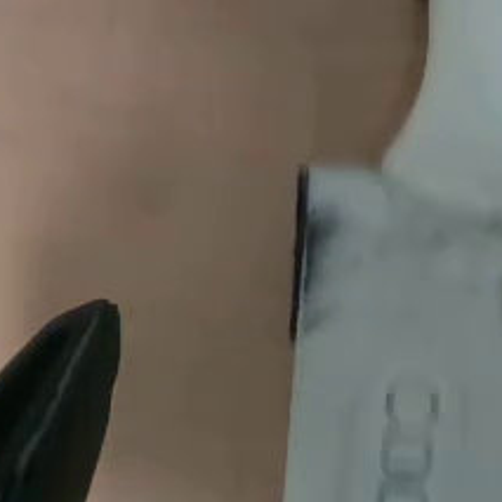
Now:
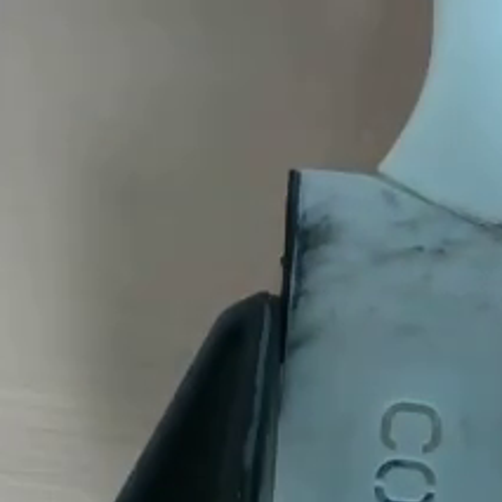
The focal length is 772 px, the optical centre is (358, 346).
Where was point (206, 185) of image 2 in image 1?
[200, 175]
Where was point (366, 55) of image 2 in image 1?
[381, 29]
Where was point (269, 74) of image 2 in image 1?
[272, 50]
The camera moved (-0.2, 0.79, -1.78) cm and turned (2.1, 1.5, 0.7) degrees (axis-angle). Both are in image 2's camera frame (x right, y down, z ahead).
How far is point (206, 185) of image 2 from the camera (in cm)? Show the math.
Same point in image 1: (200, 175)
Lens distortion: small
With the camera's turn undone = (200, 175) rotated by (-2.1, -1.5, -0.7) degrees = (178, 206)
Shift in x = 178 - 206 = -28 px
Pixels from centre = 178 - 358 = -180 px
Depth = (focal length * move right - pixels from centre * move ahead) / shift = (772 * (-0.2) - (-180) * (-1.78)) / (-28) = (-154.4 - 320.4) / (-28) = -474.8 / (-28) = 17.0 cm
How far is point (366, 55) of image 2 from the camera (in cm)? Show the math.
Same point in image 1: (381, 29)
Lens distortion: small
With the camera's turn undone = (381, 29) rotated by (-2.1, -1.5, -0.7) degrees = (357, 62)
Shift in x = 357 - 366 = -9 px, too small to triangulate
Depth ≈ 17.9 cm
